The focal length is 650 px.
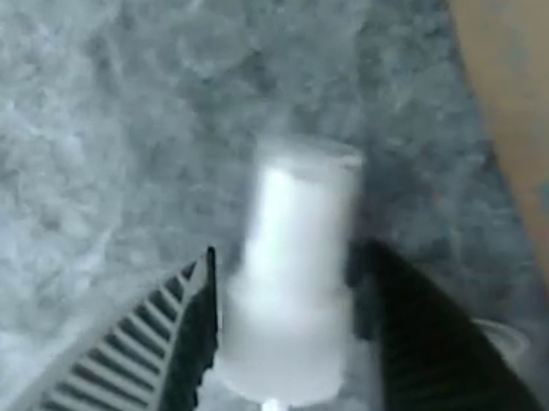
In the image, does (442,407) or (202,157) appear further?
(202,157)

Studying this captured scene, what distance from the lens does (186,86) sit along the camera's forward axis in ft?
0.370

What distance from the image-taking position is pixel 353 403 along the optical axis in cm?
12.6

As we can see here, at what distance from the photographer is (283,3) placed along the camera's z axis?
110mm

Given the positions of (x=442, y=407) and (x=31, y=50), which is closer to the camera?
(x=442, y=407)

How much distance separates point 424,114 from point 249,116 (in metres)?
0.031

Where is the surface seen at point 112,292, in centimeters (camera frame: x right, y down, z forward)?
(-3.0, 1.6, 12.1)

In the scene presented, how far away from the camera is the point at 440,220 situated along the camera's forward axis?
117 mm

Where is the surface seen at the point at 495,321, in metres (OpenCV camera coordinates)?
(0.041, 0.022, 0.122)

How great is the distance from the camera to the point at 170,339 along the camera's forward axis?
0.332 feet

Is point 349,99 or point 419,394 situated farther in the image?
point 349,99

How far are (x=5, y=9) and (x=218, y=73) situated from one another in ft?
0.120

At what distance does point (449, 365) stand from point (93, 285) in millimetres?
65

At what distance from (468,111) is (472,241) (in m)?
0.024

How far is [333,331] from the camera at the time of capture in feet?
0.368

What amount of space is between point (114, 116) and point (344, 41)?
4.2 centimetres

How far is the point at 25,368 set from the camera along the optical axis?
124mm

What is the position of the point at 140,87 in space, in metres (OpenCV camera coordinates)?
(-0.023, -0.020, 0.113)

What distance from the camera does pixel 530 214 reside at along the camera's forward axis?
0.357 feet

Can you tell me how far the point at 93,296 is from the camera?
121 mm

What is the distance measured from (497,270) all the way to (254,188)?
47mm
